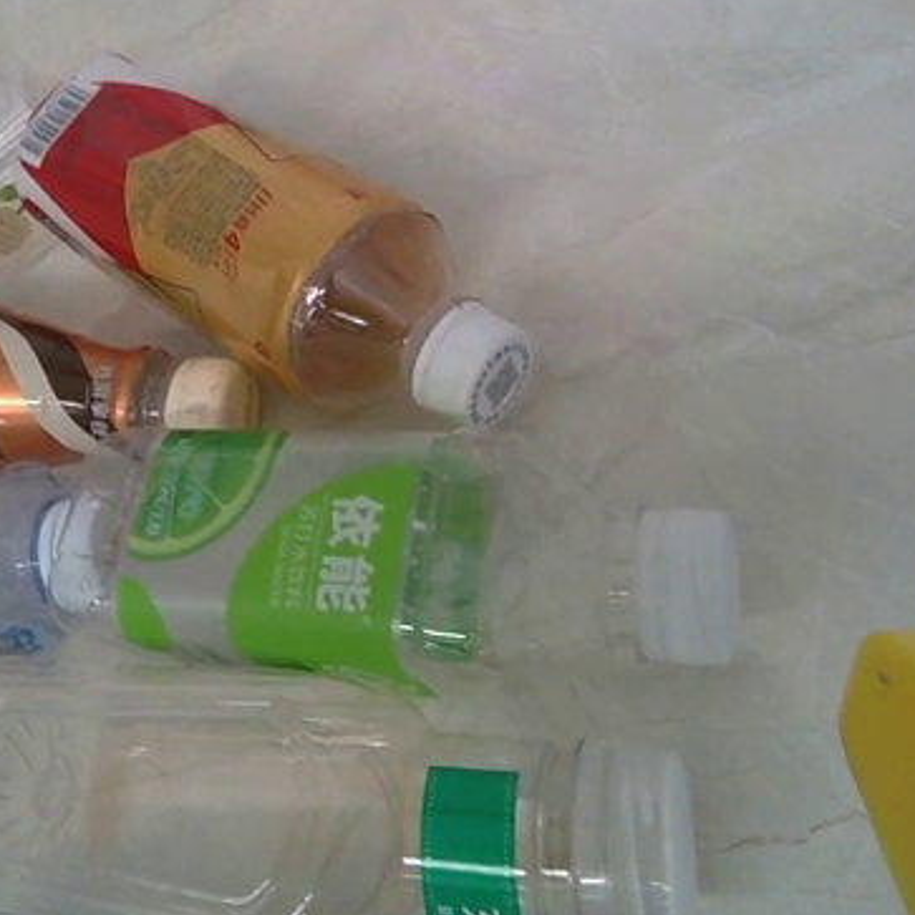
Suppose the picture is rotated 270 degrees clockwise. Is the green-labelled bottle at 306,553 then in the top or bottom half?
bottom

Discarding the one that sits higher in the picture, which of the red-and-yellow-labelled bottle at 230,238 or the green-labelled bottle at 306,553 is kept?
the green-labelled bottle

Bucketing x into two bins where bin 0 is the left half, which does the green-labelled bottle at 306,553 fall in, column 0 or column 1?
column 0

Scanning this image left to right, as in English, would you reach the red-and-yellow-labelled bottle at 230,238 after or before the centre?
before

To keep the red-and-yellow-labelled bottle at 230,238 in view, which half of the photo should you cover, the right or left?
right

